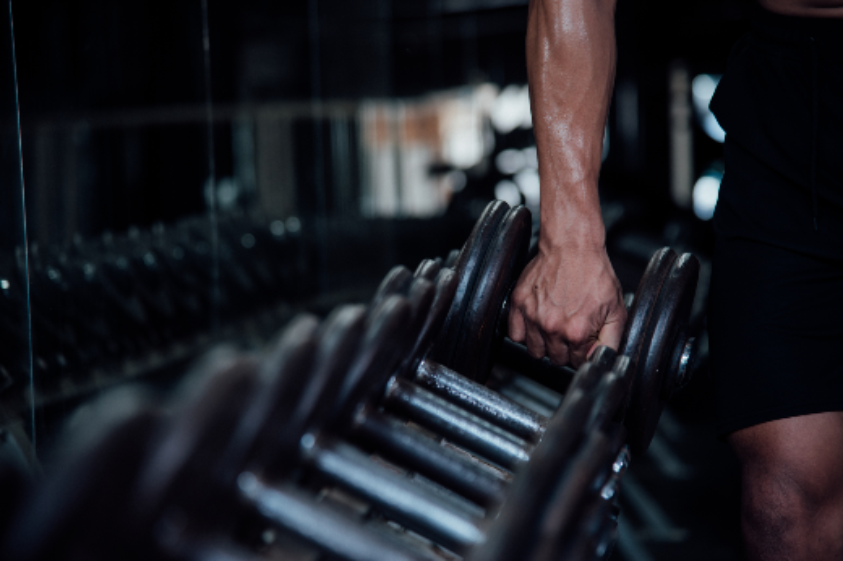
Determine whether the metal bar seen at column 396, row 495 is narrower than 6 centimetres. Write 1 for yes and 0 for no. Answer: 1
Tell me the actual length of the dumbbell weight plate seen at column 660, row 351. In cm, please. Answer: 17.9
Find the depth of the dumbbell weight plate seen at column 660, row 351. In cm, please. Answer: 105.3
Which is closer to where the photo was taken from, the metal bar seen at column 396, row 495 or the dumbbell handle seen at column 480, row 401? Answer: metal bar
